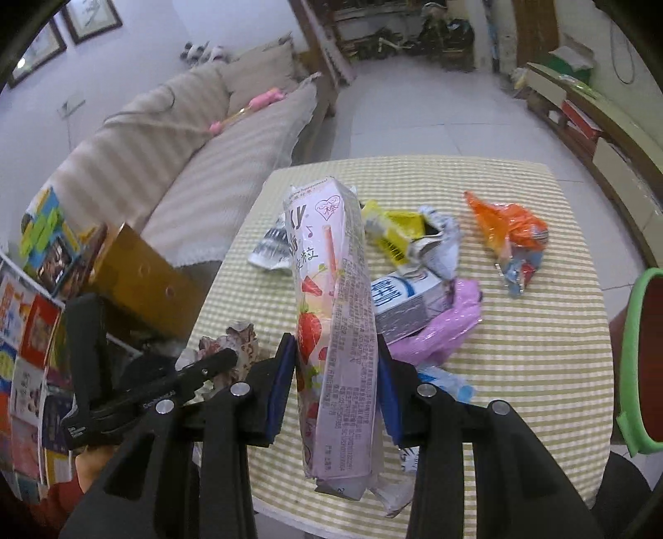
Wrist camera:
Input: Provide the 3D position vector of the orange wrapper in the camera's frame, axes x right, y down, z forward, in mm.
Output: (182, -47, 211)
